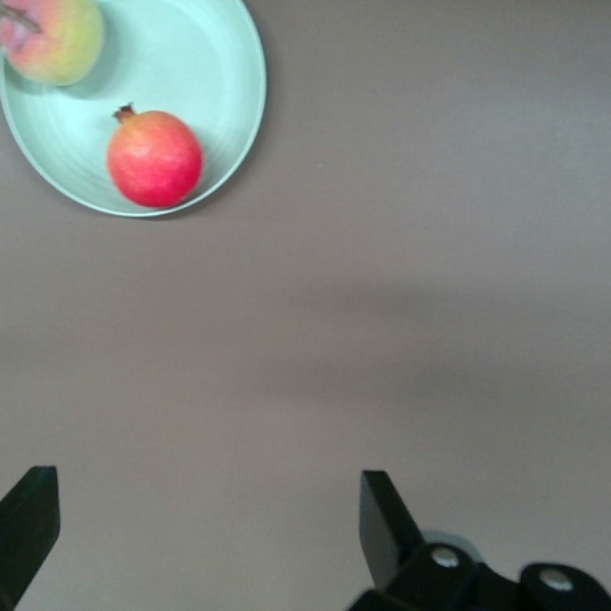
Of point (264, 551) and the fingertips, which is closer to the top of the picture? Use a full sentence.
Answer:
The fingertips are closer to the top edge than point (264, 551).
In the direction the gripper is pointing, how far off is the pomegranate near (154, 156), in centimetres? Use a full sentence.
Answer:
The remaining forward travel before the fingers are even with the pomegranate near (154, 156) is 26.7cm.
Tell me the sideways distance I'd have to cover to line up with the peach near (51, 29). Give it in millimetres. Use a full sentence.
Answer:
The lateral offset of the peach near (51, 29) from the gripper fingertips is 136mm to the left.
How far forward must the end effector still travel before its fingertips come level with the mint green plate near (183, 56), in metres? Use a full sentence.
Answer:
Along where the gripper points, the separation between its tips and the mint green plate near (183, 56) is 0.323m.
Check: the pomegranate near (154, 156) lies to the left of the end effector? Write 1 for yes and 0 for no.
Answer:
1
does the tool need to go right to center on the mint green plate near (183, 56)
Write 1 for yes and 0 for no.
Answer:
0
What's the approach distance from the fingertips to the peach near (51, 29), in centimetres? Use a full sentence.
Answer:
Looking down the gripper's axis, the fingertips are behind the peach near (51, 29) by 25.3cm.
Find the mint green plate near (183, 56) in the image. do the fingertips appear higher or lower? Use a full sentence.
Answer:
The fingertips are lower in the image.
